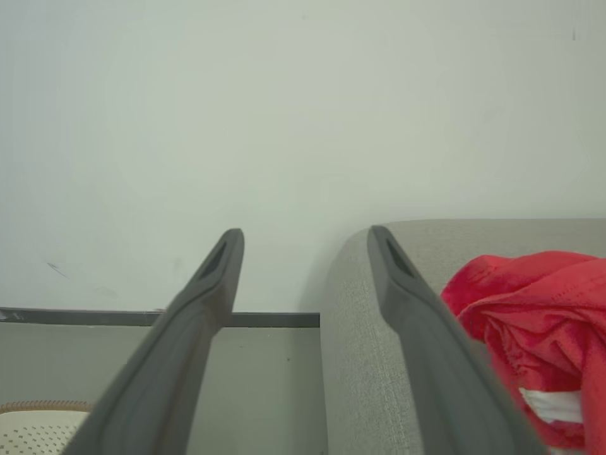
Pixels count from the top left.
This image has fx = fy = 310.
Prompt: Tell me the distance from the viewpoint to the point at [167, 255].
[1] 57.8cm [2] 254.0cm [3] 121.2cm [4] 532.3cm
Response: 1

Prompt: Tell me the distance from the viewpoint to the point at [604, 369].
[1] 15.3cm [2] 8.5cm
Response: 1

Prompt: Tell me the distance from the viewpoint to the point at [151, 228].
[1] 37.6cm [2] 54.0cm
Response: 2

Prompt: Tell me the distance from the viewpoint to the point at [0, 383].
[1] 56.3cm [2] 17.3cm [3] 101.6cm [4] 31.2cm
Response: 1

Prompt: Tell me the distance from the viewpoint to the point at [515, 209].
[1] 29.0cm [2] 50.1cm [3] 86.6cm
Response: 2

